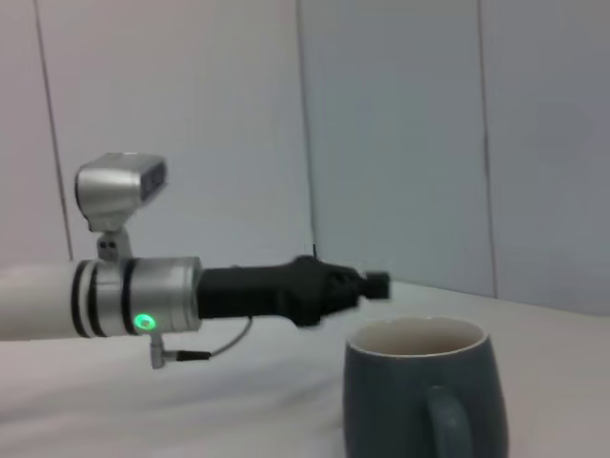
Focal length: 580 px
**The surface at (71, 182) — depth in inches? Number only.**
33.4

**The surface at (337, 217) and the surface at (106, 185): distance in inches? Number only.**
25.1

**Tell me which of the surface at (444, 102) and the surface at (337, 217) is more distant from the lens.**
surface at (337, 217)

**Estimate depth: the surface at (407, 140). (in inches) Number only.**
32.7

